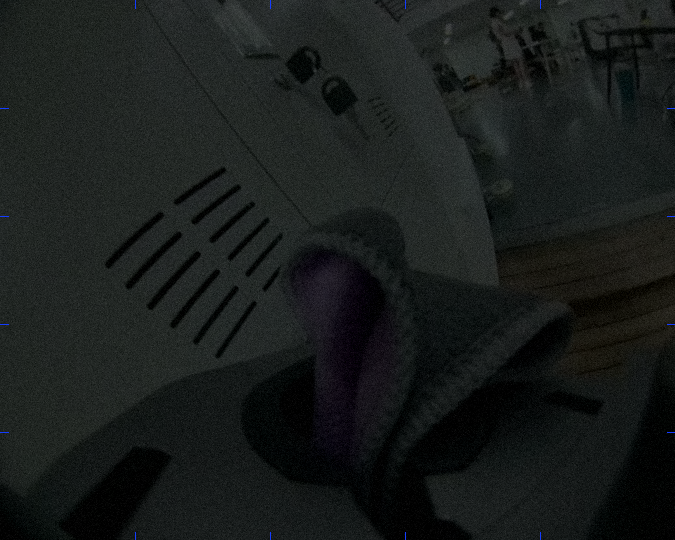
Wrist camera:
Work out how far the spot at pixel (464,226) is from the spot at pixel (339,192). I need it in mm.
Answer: 395
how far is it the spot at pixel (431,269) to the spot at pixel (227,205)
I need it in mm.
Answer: 260
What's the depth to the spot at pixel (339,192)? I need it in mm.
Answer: 140
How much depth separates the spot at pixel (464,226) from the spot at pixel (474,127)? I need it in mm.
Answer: 1193
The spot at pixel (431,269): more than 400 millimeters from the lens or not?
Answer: nope
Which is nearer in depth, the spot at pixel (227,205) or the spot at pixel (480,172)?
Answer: spot at pixel (227,205)
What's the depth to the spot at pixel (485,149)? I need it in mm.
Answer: 1188
